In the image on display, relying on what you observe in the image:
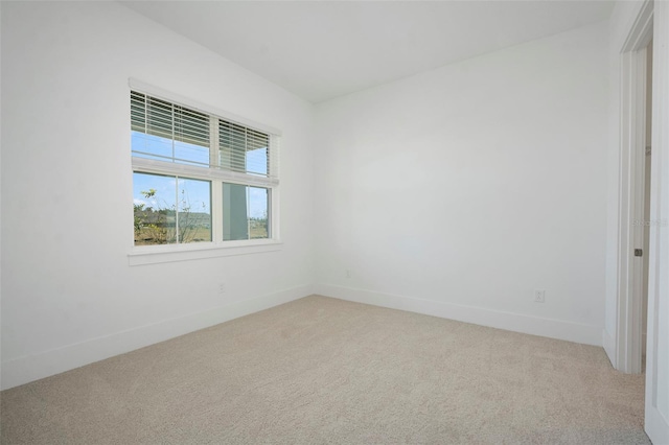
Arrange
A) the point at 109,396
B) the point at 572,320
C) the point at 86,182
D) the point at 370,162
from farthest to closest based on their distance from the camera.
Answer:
the point at 370,162 > the point at 572,320 > the point at 86,182 > the point at 109,396

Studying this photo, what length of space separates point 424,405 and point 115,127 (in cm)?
315

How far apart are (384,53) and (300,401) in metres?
3.37

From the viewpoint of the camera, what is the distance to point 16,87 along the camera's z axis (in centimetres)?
208

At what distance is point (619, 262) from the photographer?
2.32m

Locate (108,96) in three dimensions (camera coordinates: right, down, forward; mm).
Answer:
(-1877, -1045, 2531)

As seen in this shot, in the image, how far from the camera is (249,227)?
392 cm

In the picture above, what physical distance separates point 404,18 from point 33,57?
289 centimetres

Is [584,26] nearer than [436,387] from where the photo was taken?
No

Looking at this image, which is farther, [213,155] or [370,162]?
[370,162]

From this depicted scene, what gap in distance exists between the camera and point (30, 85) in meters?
2.15

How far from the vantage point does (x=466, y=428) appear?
1.64m

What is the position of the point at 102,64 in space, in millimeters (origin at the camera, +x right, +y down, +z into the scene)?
(-1897, -1297, 2500)

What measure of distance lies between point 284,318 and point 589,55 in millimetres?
4003

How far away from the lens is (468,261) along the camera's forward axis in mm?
3424

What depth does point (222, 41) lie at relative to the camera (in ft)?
10.2

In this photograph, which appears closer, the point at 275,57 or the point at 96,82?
the point at 96,82

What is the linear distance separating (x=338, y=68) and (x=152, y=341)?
350cm

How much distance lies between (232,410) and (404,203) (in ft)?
9.50

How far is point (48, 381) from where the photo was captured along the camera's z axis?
83.9 inches

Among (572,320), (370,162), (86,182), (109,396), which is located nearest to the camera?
(109,396)

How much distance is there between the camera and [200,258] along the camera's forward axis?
127 inches

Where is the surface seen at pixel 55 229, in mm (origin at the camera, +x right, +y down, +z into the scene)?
(-2059, 50, 2256)
